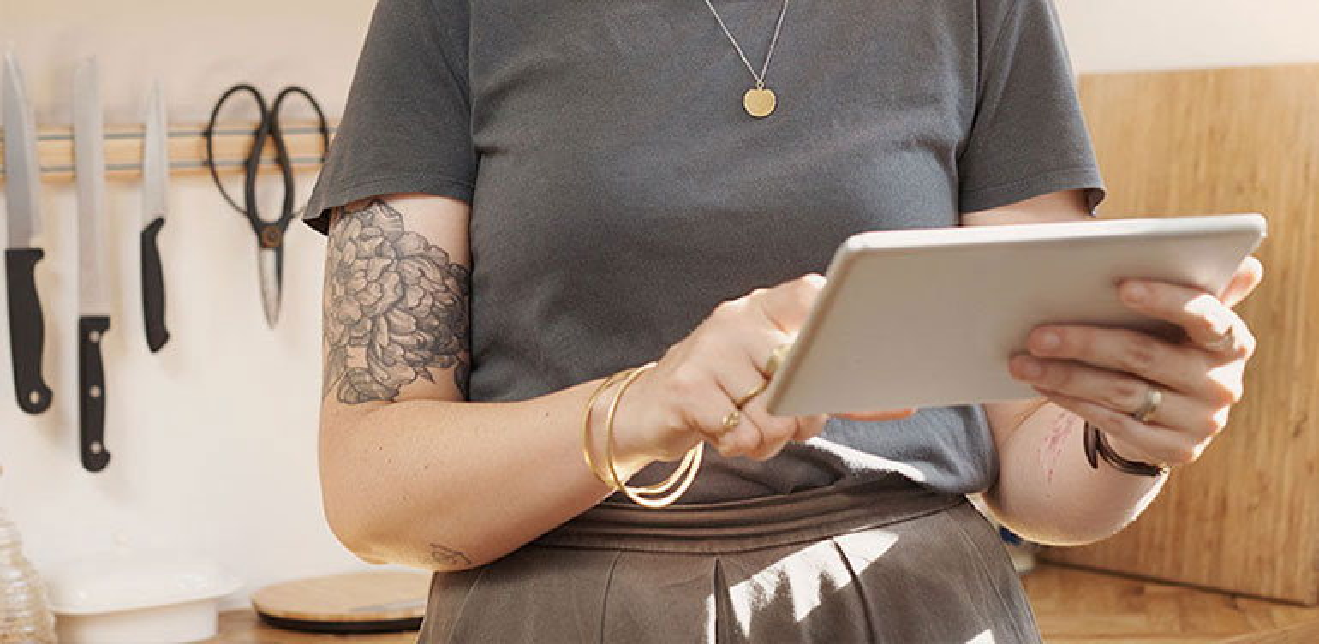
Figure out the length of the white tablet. About 22 cm
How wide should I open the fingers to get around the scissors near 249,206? About 9 cm
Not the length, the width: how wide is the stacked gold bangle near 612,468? About 7 cm
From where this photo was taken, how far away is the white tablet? About 106 cm
